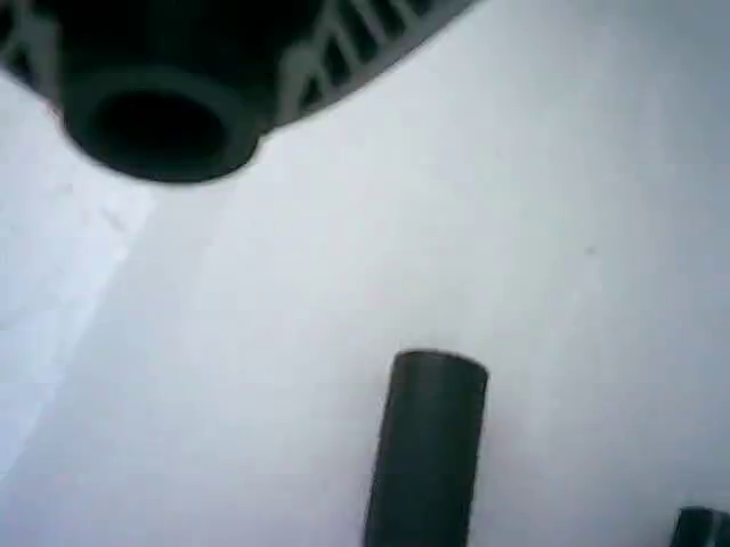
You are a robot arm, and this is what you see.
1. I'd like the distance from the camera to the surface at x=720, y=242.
158 mm
